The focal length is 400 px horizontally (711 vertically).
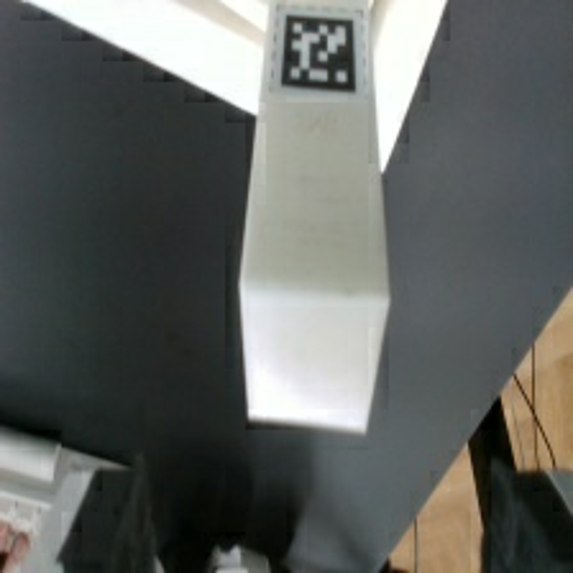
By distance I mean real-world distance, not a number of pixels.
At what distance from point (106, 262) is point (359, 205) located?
0.788 ft

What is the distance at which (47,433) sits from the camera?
37.6 centimetres

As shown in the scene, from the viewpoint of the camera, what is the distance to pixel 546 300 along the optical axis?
0.938 ft

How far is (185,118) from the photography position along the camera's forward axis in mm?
231

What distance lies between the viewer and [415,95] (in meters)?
0.221

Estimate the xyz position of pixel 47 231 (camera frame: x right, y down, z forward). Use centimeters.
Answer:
(-16.1, -1.9, 26.9)

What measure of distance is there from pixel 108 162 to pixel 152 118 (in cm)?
3.6

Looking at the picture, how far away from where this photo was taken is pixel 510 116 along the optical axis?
0.225 m

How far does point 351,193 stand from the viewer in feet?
0.289

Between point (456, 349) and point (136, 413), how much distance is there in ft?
0.885

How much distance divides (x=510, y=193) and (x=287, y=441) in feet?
0.709

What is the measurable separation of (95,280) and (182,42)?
0.156 metres

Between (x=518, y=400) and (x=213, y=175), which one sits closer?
(x=213, y=175)

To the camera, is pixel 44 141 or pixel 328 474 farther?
pixel 328 474

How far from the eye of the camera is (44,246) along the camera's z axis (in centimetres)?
27.5

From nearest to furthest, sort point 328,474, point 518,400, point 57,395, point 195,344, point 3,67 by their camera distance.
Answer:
point 3,67 < point 195,344 < point 57,395 < point 328,474 < point 518,400

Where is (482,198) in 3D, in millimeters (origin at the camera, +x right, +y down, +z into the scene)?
(118, -29, 249)

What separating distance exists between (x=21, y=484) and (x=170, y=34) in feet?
1.013

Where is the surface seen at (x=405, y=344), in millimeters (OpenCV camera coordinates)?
(88, 27, 309)

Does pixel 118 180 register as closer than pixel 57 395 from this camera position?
Yes

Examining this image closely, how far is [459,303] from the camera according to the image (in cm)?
28.9

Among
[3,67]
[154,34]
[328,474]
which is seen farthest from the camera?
[328,474]

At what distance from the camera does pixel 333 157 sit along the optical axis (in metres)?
0.093
